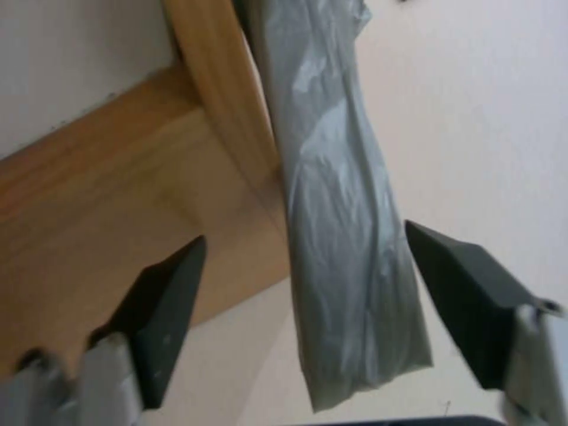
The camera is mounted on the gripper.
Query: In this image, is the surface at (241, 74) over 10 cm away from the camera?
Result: nope
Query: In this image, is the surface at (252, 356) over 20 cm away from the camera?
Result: yep
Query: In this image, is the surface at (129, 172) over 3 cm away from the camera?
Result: yep
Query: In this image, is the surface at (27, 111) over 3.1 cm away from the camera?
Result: yep
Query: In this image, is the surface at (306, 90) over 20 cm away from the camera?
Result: nope
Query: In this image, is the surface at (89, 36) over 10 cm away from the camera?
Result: nope
